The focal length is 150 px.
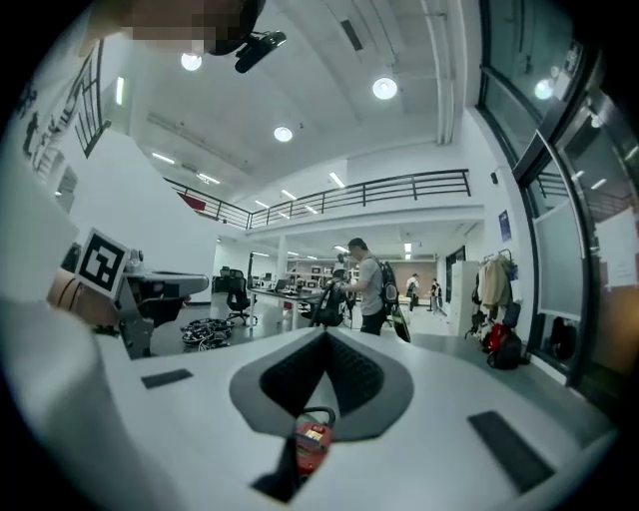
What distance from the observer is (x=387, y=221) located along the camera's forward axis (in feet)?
11.101

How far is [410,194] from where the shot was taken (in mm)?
3396

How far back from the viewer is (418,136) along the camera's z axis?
10.880 ft

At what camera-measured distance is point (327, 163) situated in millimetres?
5027

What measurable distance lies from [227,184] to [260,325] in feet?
27.216

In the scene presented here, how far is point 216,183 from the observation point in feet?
22.893

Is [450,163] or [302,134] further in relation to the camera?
[302,134]

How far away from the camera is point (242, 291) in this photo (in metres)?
2.765

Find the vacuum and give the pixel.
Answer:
(312, 445)

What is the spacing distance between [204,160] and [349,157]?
6862 millimetres

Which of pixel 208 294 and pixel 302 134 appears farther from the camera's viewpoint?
pixel 302 134

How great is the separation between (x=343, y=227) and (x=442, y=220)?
2403mm

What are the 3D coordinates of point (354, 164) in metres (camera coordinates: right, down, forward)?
(0.941, -2.911, 4.470)

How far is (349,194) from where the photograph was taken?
4298 millimetres

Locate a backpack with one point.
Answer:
(388, 283)

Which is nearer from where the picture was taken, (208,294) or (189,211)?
(189,211)

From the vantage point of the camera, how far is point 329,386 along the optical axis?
120.7 centimetres

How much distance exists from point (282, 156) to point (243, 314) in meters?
6.221

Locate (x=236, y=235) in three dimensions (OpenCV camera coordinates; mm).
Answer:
(-3981, -765, 5989)
